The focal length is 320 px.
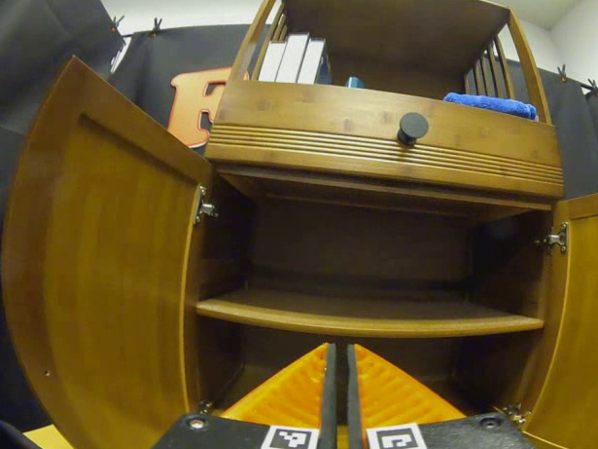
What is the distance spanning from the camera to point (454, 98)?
37.5 centimetres

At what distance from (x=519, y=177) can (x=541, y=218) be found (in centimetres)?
12.2

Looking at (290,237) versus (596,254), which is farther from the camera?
(290,237)

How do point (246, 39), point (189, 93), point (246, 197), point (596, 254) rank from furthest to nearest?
point (189, 93)
point (246, 197)
point (246, 39)
point (596, 254)

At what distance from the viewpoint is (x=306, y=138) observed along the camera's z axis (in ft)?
1.118

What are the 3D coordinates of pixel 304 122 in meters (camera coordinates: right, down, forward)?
(0.005, -0.134, 0.345)

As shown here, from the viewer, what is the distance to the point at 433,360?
644 mm

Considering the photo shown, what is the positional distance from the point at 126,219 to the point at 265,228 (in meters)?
0.425

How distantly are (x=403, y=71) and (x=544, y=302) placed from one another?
69.9 cm

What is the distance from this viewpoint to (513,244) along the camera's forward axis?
44.9 cm

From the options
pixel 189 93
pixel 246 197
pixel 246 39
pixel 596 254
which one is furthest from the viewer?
pixel 189 93

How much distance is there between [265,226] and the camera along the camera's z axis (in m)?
0.659

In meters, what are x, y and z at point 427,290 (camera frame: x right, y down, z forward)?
(0.277, 0.172, 0.632)

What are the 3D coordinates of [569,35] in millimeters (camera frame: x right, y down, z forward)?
(1677, -1338, 1037)

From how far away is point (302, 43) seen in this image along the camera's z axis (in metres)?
0.455

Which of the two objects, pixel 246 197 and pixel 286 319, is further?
pixel 246 197

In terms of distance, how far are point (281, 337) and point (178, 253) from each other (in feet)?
1.321

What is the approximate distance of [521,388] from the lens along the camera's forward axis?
0.338m

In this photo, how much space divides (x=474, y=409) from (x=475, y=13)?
3.132ft

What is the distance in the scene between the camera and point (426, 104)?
33.5 centimetres

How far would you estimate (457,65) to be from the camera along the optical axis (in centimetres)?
64.2

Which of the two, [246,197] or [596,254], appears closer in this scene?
[596,254]

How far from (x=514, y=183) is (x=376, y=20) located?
54.1 cm
